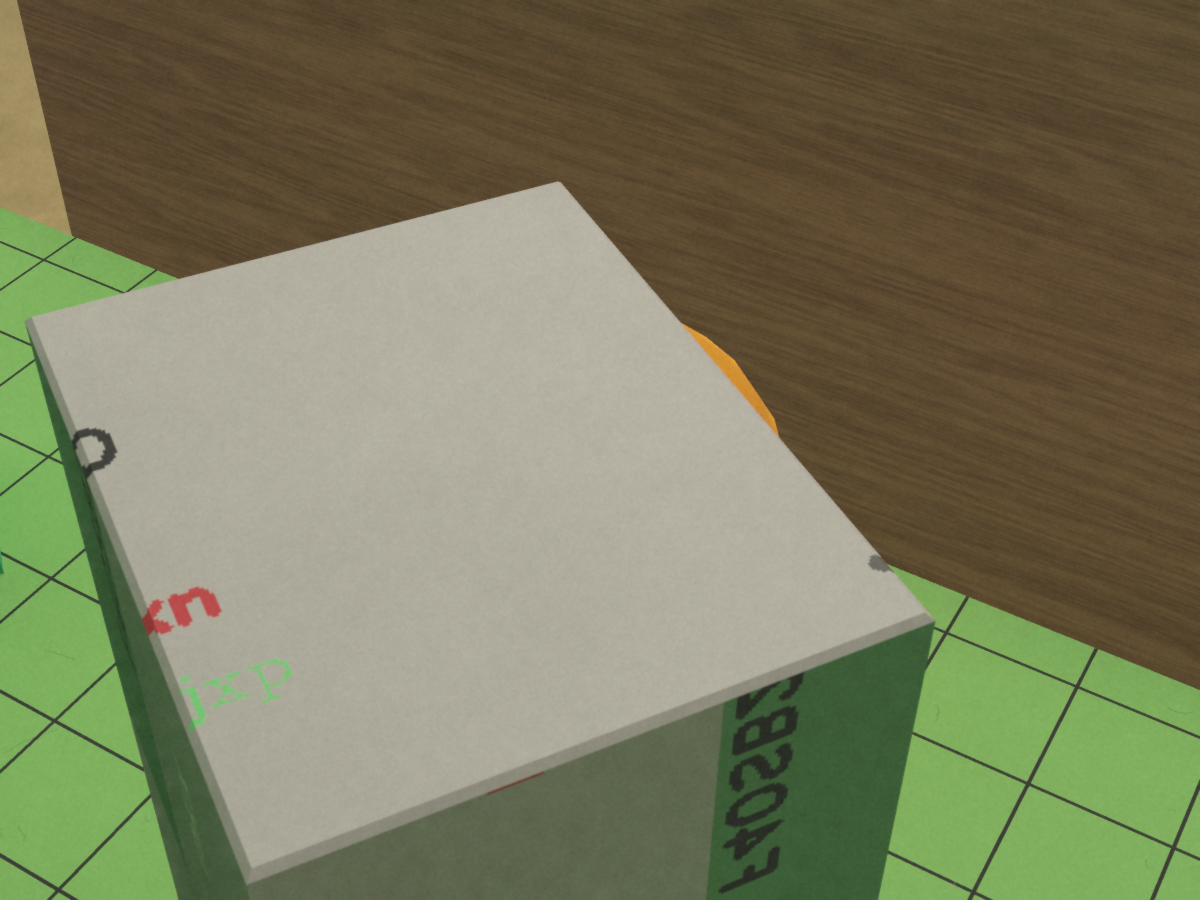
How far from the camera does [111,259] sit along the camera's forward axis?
0.441m

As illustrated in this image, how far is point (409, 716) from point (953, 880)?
178mm

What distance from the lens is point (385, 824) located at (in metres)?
0.145

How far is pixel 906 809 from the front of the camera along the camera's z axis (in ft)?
1.033

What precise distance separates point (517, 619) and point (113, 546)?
0.136ft

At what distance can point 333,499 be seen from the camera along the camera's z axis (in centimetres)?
17.4

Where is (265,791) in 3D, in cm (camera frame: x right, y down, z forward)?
(-2.9, 2.9, 14.7)

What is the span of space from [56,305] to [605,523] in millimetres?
291

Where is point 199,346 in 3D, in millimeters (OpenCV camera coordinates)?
(-45, -12, 193)

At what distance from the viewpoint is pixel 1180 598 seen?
1.631 ft

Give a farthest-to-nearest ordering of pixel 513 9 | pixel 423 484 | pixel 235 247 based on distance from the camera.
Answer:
pixel 235 247 > pixel 513 9 > pixel 423 484

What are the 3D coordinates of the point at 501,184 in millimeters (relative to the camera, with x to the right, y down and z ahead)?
(-31, -84, 543)

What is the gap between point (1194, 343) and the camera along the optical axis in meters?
0.446

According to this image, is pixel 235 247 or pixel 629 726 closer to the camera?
pixel 629 726

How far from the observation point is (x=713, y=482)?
6.96 inches

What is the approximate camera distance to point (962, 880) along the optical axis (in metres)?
0.304

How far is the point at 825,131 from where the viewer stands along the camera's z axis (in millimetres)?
467

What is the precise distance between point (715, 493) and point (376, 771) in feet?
0.155

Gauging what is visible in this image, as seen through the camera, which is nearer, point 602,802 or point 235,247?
point 602,802

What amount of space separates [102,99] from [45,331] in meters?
0.459

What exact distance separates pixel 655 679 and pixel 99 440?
0.066 metres

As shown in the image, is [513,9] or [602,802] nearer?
[602,802]

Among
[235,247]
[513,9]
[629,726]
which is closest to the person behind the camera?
[629,726]
